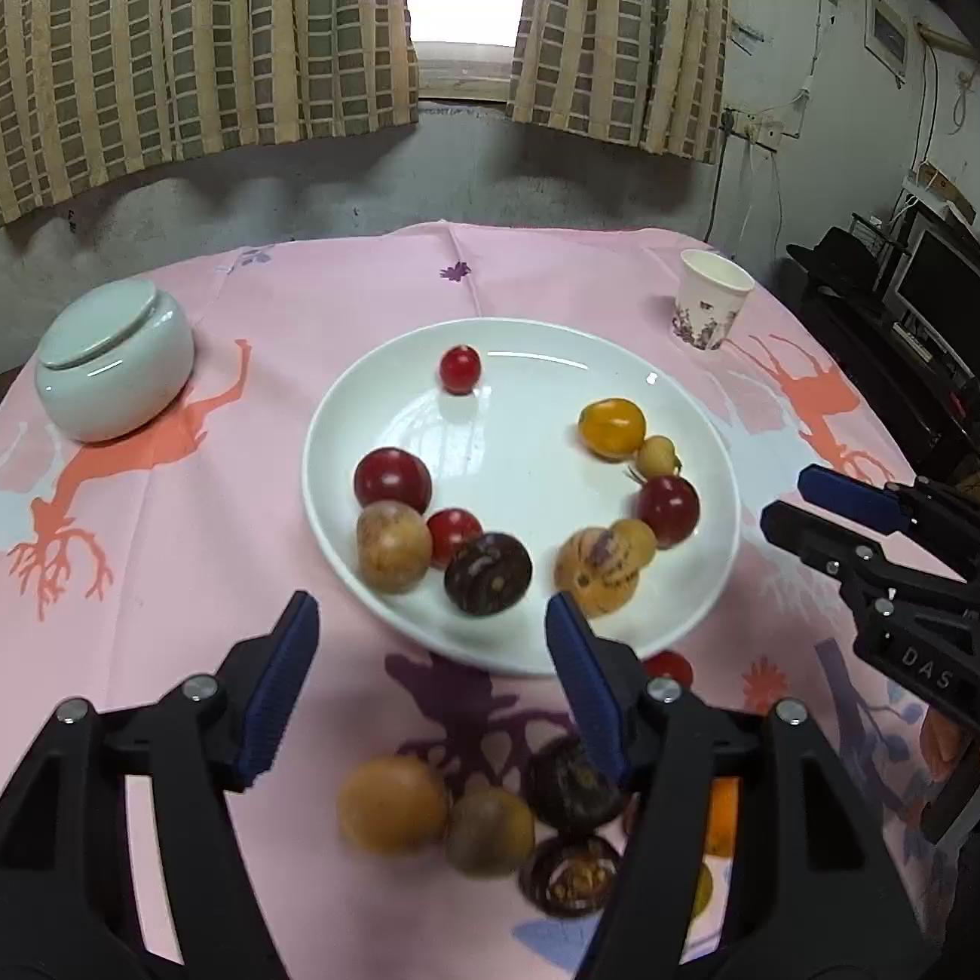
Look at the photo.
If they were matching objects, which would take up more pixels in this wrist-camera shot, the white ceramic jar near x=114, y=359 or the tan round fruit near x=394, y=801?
The tan round fruit.

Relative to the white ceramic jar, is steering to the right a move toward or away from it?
Away from.

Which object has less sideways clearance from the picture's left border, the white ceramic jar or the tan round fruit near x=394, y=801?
The white ceramic jar.

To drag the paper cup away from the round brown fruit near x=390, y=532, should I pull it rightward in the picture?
Yes.

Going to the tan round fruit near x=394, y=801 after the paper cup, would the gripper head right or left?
Left.

